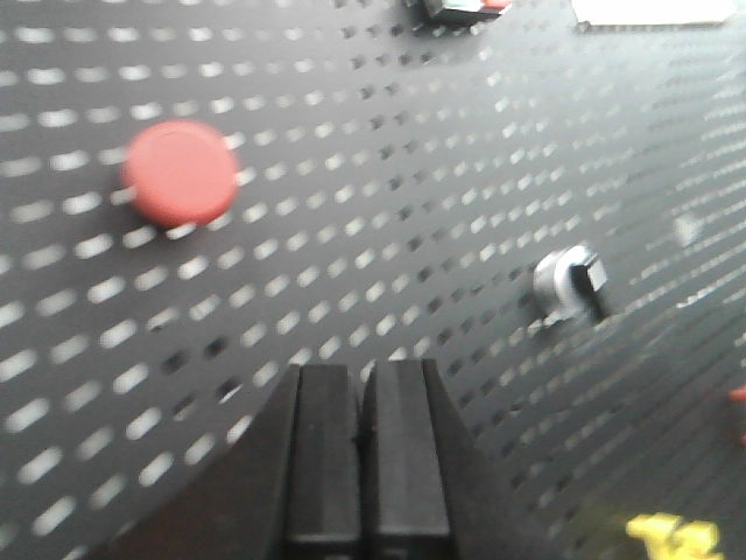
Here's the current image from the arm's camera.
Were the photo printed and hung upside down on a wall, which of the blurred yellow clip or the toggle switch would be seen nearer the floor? the toggle switch
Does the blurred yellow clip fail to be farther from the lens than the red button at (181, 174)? no
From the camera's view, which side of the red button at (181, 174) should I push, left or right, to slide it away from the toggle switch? right
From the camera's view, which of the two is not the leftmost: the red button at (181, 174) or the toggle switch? the toggle switch
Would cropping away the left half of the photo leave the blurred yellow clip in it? yes
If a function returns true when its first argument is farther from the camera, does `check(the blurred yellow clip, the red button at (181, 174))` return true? yes
